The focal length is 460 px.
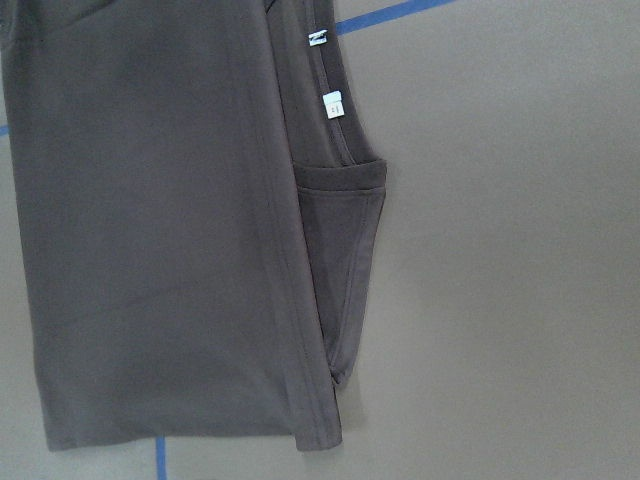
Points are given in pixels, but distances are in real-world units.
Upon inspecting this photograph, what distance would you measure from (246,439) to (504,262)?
0.756ft

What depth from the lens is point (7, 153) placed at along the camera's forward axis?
46.5cm

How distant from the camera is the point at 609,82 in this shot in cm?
28.1

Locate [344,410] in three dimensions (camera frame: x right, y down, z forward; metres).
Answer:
(0.016, 0.122, 0.329)

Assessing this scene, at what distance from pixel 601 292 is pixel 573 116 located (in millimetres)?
109

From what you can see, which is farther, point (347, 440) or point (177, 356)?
point (177, 356)

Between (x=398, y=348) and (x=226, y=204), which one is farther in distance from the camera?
(x=226, y=204)

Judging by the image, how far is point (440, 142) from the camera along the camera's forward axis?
1.034ft

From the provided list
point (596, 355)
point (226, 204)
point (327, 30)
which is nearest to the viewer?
point (596, 355)

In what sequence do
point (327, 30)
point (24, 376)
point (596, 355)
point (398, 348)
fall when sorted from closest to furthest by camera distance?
point (596, 355)
point (398, 348)
point (327, 30)
point (24, 376)

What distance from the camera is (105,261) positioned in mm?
412

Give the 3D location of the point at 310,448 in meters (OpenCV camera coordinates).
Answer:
(-0.008, 0.151, 0.333)

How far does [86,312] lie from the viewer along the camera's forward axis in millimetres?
418

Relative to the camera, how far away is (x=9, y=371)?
0.449 meters

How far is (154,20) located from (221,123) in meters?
0.123

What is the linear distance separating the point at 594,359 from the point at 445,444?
0.350ft

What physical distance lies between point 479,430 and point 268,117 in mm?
266

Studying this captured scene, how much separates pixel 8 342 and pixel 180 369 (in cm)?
20.6

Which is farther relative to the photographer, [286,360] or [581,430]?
[286,360]

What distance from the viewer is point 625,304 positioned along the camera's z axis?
10.72 inches

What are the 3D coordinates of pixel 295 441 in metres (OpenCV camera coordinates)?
(-0.019, 0.149, 0.339)

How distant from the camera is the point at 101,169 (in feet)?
1.380

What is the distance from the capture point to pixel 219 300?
368mm
